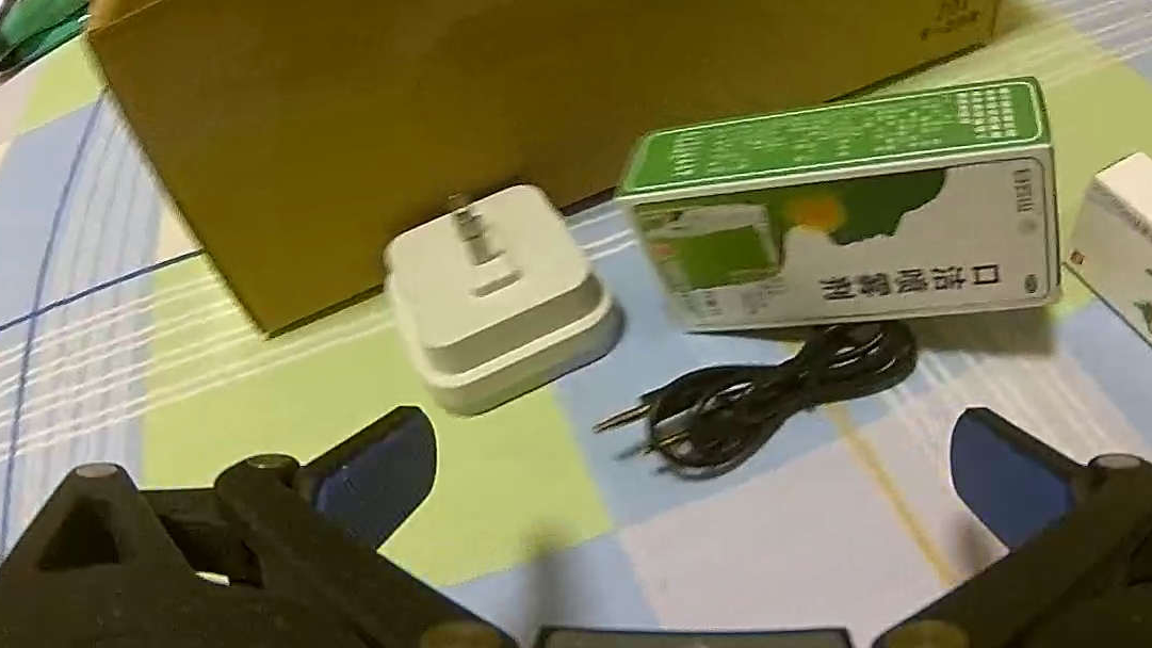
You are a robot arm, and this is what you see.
[request] Moving sideways at a steady speed, the green-and-white carton at (905,206) would exit the picture quickest by heading which way, right or left?
[reply] right
[request] Would panning the wrist camera slightly right bring the green-and-white carton at (905,206) nearer the image centre?
[reply] yes
